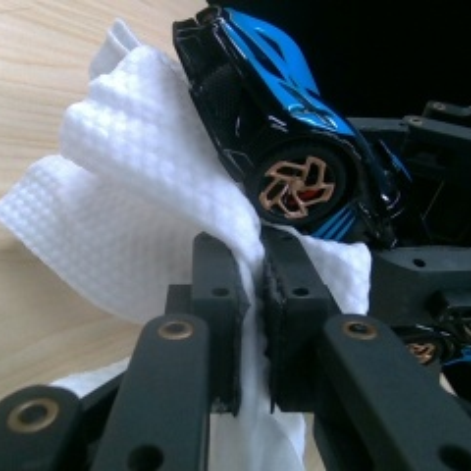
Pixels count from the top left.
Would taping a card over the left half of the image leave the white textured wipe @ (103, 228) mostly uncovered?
no
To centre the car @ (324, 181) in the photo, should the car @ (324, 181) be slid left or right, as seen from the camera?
left
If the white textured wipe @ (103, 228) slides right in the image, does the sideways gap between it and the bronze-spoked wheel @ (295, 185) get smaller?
yes
